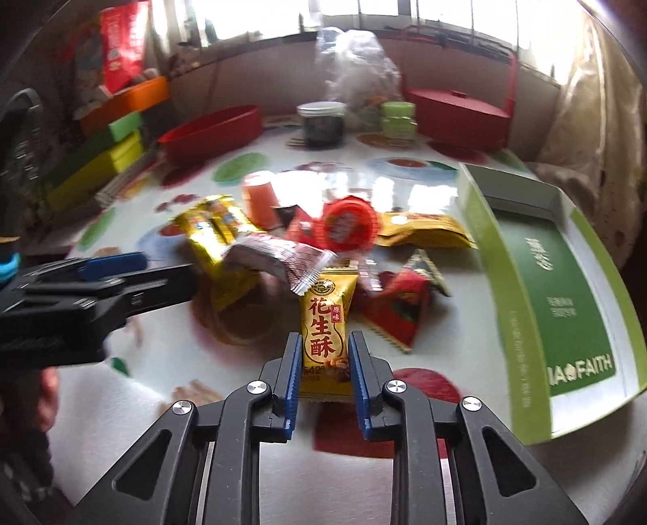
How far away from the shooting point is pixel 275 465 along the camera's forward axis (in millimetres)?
94

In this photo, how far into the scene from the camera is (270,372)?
0.087 meters

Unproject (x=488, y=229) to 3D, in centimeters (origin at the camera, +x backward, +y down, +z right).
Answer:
(-15.3, -3.3, 12.3)

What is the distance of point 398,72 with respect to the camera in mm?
326

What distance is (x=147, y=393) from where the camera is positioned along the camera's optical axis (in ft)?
0.385

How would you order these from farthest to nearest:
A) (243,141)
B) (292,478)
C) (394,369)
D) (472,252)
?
(243,141)
(472,252)
(394,369)
(292,478)

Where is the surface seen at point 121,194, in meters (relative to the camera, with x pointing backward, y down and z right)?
(-0.345, -0.155, -0.391)

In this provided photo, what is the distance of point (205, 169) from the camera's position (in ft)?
1.097

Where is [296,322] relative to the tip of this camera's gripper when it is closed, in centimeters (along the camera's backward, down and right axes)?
(-2.3, -0.7, -1.7)

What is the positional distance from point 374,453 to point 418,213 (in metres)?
0.168

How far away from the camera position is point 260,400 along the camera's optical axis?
7.2 cm

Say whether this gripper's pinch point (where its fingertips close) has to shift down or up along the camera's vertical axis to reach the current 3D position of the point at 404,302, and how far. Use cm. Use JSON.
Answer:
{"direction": "up", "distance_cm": 2.0}

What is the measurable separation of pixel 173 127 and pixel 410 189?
705 millimetres

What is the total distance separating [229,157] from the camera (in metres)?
0.349

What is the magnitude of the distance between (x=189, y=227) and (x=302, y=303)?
0.457 feet

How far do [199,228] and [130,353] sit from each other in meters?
0.118

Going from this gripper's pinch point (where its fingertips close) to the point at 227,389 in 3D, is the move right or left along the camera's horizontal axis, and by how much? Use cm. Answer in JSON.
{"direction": "left", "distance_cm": 5.6}

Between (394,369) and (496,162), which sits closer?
(394,369)

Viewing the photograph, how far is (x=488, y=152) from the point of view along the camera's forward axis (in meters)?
0.323

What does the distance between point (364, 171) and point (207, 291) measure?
214mm

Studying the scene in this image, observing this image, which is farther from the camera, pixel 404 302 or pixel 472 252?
pixel 472 252

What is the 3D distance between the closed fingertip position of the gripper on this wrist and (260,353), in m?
0.041

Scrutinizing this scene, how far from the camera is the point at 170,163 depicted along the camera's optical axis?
1.265 ft

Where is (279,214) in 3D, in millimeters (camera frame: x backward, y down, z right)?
(-193, -48, -35)

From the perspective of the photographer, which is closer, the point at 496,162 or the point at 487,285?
the point at 487,285

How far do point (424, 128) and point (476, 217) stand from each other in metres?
0.283

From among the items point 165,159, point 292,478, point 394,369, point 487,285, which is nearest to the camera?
point 292,478
